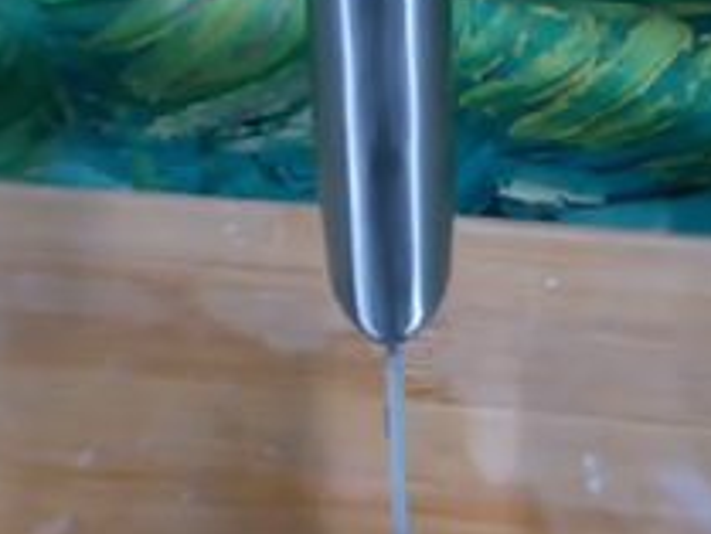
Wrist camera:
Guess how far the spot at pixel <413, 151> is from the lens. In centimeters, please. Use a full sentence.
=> From the lens, the spot at pixel <413, 151> is about 14.0 cm away.
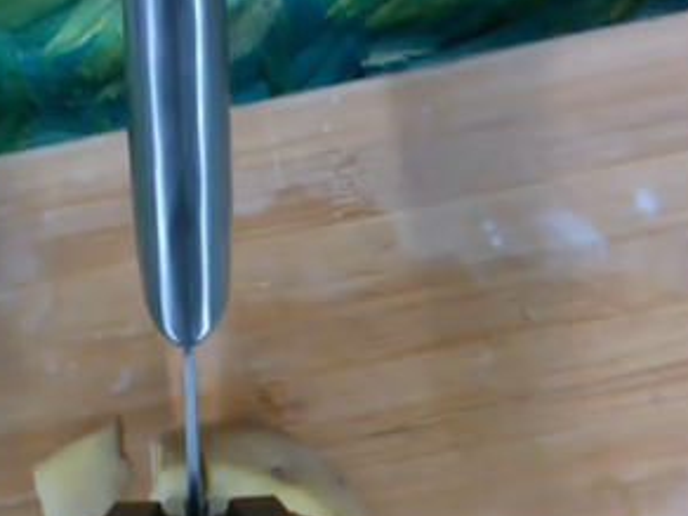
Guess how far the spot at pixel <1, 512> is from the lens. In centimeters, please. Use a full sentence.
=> From the lens, the spot at pixel <1, 512> is about 26.5 cm away.
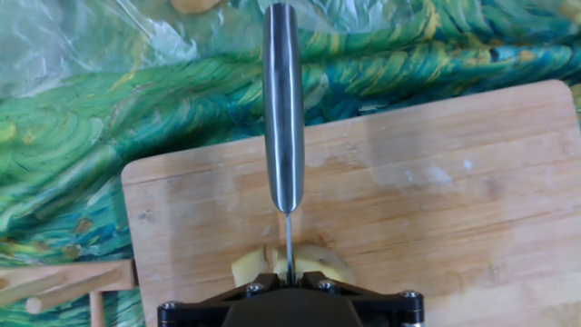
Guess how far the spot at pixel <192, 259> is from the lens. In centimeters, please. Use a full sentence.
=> From the lens, the spot at pixel <192, 259> is about 27.0 cm away.
